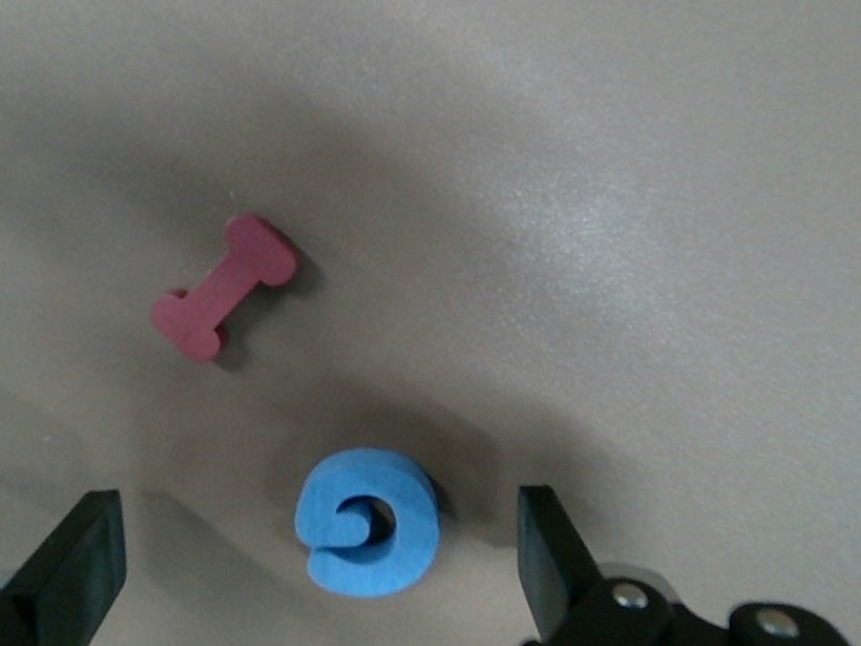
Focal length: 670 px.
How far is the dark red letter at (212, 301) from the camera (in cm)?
14.4
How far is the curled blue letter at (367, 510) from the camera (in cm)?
15.0
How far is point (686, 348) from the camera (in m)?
0.147
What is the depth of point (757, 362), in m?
0.146
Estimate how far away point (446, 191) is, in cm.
14.3
